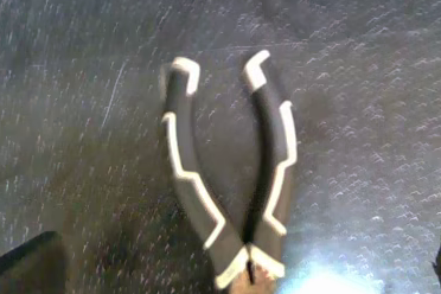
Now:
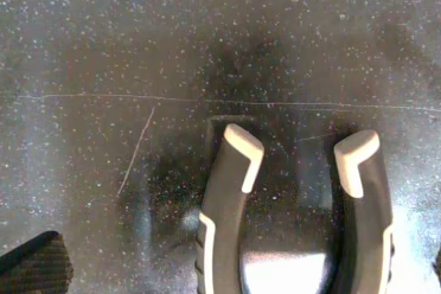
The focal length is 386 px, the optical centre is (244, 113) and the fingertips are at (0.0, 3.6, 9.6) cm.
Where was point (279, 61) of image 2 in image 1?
[201, 26]
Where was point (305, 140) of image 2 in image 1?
[226, 70]
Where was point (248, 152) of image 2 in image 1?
[187, 66]
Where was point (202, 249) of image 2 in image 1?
[166, 137]
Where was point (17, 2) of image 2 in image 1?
[26, 9]
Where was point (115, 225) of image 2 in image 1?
[102, 147]
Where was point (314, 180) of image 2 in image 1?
[238, 96]
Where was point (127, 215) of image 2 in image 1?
[110, 138]
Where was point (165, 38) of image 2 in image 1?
[127, 20]
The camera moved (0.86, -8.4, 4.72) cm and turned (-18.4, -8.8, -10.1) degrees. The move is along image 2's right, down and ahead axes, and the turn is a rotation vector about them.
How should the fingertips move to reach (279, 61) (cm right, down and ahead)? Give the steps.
In image 1: (201, 26)
Lens distortion: small
Corrected for the turn = (201, 26) rotated by (18.4, 8.8, 10.1) degrees = (289, -121)
Parallax in y = -121 - 61 = -182 px
Pixels from centre = -121 - 113 = -234 px
Depth = (focal length · move down - pixels from centre · move ahead) / parallax = (386 · (-8.4) - (-234) · 4.72) / (-182) = (-3242.4 - (-1104.48)) / (-182) = -2137.92 / (-182) = 11.7 cm
Right of the camera = (x - centre x) · depth / focal length = (279 - 244) · 11.7 / 386 = 1.1 cm
Down from the camera = (y - centre y) · depth / focal length = (61 - 113) · 11.7 / 386 = -1.6 cm
Offset = (right, down, depth) - fingertips = (1.1, -1.6, 11.7) - (0.0, 3.6, 9.6) = (1.1, -5.2, 2.1) cm
Between the fingers? no
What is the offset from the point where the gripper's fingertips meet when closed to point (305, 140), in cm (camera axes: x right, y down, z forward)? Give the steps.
In image 1: (226, 70)
Lens distortion: small
Corrected for the turn = (226, 70) rotated by (18.4, 8.8, 10.1) degrees = (307, -63)
Parallax in y = -63 - 140 = -203 px
Pixels from centre = -63 - 113 = -176 px
Depth = (focal length · move down - pixels from centre · move ahead) / parallax = (386 · (-8.4) - (-176) · 4.72) / (-203) = (-3242.4 - (-830.72)) / (-203) = -2411.68 / (-203) = 11.9 cm
Right of the camera = (x - centre x) · depth / focal length = (305 - 244) · 11.9 / 386 = 1.9 cm
Down from the camera = (y - centre y) · depth / focal length = (140 - 113) · 11.9 / 386 = 0.8 cm
Offset = (right, down, depth) - fingertips = (1.9, 0.8, 11.9) - (0.0, 3.6, 9.6) = (1.9, -2.8, 2.3) cm
Between the fingers? no
